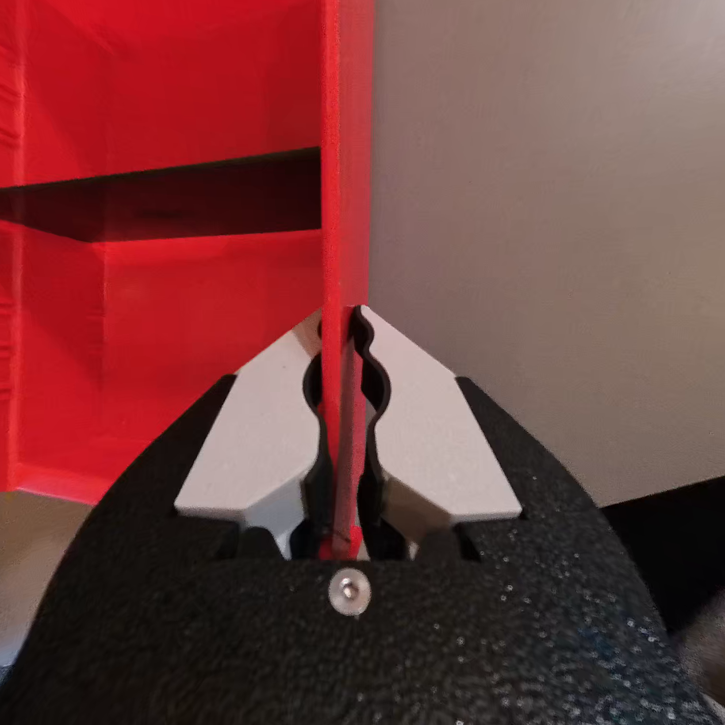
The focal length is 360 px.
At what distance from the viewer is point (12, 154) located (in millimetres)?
178

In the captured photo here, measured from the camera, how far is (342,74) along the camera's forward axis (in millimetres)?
99

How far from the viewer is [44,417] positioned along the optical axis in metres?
0.205

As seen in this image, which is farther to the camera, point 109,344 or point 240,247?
point 109,344

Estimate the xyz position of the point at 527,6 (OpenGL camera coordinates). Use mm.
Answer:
(79, 170, -165)

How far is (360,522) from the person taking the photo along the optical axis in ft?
0.555

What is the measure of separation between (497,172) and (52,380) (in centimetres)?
27.5

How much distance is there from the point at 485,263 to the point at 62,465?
0.258 meters

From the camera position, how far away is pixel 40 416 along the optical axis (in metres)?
0.203

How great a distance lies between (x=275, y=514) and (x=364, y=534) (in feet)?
0.378

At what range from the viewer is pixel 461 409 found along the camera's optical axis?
8.7 centimetres

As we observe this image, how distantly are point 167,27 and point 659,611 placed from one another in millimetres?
430

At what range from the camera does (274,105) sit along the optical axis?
192mm

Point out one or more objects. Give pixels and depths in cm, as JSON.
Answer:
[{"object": "black divider", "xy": [142, 204], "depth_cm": 15.7}, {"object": "grey table", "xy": [565, 195], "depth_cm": 16.6}, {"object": "red bin", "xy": [330, 149], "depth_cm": 9.7}]

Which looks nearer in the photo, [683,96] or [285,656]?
[285,656]

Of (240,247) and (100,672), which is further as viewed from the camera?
(240,247)

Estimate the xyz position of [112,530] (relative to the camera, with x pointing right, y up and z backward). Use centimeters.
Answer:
(-4.2, -2.8, -6.0)

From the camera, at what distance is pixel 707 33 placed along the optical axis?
0.490ft
